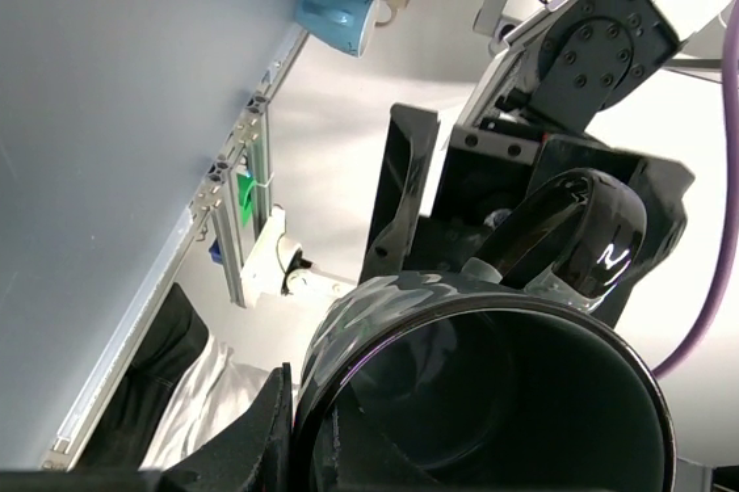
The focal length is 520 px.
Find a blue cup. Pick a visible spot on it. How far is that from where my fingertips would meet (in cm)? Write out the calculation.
Where the fingertips would meet: pixel (314, 378), depth ≈ 14.9 cm
Blue cup: pixel (341, 24), depth ≈ 70.7 cm
Forward = object depth − fingertip depth = 70.7 − 14.9 = 55.8 cm
Right of the fingertips ≈ 1.5 cm
Down from the fingertips ≈ -42.3 cm
Total distance = √(forward² + right² + down²) = √(55.8² + 1.5² + (-42.3)²) = 70.0 cm
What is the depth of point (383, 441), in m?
0.091
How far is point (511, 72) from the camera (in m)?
0.552
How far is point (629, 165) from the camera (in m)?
0.217
